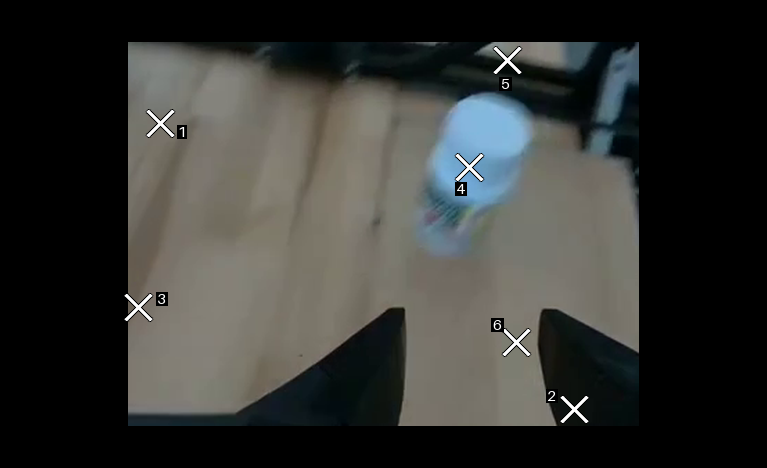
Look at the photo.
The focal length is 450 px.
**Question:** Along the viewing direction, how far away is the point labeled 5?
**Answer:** roughly 62.4 cm

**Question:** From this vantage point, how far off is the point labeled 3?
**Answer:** roughly 41.5 cm

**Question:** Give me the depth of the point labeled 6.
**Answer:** roughly 26.7 cm

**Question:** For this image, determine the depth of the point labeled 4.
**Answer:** roughly 23.8 cm

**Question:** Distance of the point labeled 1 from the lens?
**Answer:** roughly 53.2 cm

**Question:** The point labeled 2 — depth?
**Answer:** roughly 8.1 cm

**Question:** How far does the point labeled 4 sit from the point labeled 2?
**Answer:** roughly 17.2 cm

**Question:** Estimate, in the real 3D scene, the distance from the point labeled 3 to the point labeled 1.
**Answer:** roughly 22.2 cm

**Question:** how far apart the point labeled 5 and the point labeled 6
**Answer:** roughly 48.1 cm

